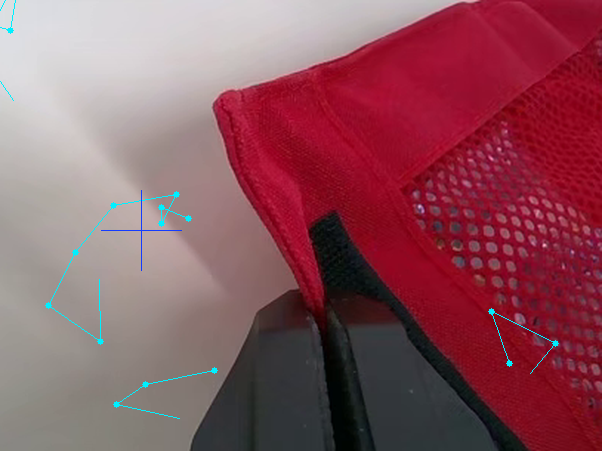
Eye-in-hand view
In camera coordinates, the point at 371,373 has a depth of 0.068 m.
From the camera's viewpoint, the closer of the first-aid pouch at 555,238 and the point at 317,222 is the point at 317,222.
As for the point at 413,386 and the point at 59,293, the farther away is the point at 59,293.
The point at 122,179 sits 0.108 m from the camera.
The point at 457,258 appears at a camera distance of 0.120 m.
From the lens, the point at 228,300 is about 0.105 m away.
